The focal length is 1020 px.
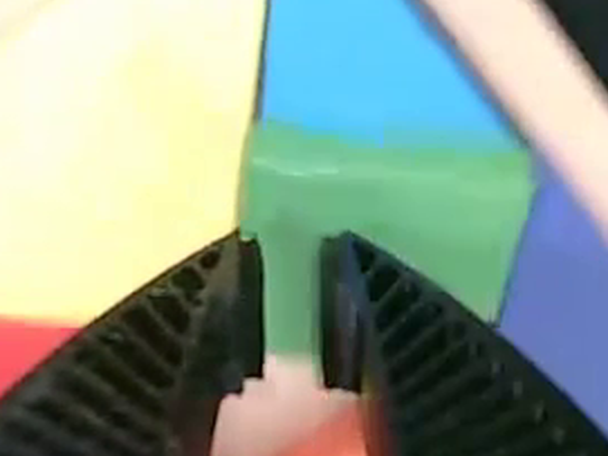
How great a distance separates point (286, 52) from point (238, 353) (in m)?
0.042

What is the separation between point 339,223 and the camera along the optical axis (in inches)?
5.58

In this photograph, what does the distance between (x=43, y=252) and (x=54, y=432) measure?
0.187ft

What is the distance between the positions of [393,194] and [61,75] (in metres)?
0.048

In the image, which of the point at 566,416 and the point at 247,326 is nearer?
the point at 566,416

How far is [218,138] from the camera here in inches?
5.67

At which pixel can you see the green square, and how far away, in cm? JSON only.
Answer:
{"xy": [384, 203], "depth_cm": 14.1}

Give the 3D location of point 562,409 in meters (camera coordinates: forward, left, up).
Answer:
(0.102, -0.025, -0.018)

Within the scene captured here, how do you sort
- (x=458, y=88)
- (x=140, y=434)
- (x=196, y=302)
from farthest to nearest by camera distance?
(x=458, y=88), (x=196, y=302), (x=140, y=434)

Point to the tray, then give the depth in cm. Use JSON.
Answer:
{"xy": [550, 93], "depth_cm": 14.2}

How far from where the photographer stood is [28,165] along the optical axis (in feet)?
0.475

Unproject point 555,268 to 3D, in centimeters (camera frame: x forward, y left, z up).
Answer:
(15.5, -3.8, -0.6)

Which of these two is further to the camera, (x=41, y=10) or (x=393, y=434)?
(x=41, y=10)

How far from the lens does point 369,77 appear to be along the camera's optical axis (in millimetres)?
141

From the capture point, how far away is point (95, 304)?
15.5cm

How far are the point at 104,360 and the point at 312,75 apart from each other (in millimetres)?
52

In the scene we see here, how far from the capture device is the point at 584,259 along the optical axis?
15.5cm

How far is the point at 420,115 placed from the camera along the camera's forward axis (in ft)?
0.472

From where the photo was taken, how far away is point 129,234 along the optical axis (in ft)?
0.492
